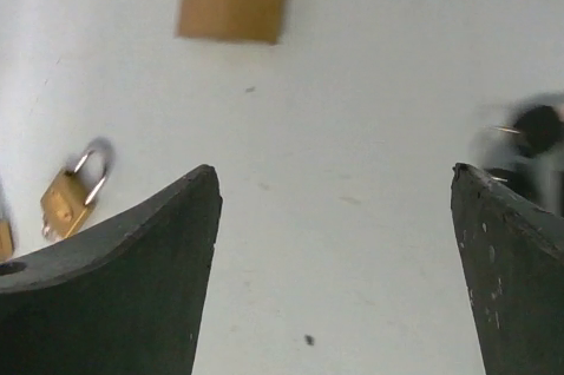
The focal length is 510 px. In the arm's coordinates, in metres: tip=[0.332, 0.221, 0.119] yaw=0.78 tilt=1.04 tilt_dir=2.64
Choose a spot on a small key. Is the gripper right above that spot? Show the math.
Small key: at (539, 129)
Where the gripper would land: (433, 172)
Gap right in the image ~ 0.049 m
Gap up in the image ~ 0.019 m
Image right, in the arm's axes = (cos(yaw), sin(yaw)) = (cos(0.78), sin(0.78)) = (0.711, 0.703)
Image up, in the arm's axes = (-sin(yaw), cos(yaw)) = (-0.703, 0.711)
Move = gap right * image right + gap up * image up = 0.049 * (0.711, 0.703) + 0.019 * (-0.703, 0.711) = (0.021, 0.048) m
Target = tip + move = (0.332, 0.221) + (0.021, 0.048) = (0.353, 0.269) m
Distance to move = sqrt(0.021**2 + 0.048**2) = 0.052 m
Lined up (within 0.02 m)? 0.052 >= 0.02, so no
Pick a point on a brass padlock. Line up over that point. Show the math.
Brass padlock: at (230, 1)
Where the gripper would land: (433, 172)
Gap right in the image ~ -0.105 m
Gap up in the image ~ 0.093 m
Image right, in the arm's axes = (cos(yaw), sin(yaw)) = (cos(0.78), sin(0.78)) = (0.711, 0.703)
Image up, in the arm's axes = (-sin(yaw), cos(yaw)) = (-0.703, 0.711)
Move = gap right * image right + gap up * image up = -0.105 * (0.711, 0.703) + 0.093 * (-0.703, 0.711) = (-0.140, -0.008) m
Target = tip + move = (0.332, 0.221) + (-0.140, -0.008) = (0.192, 0.213) m
Distance to move = sqrt((-0.140)**2 + (-0.008)**2) = 0.140 m
Lined up before moving (within 0.02 m)? 0.140 >= 0.02, so no
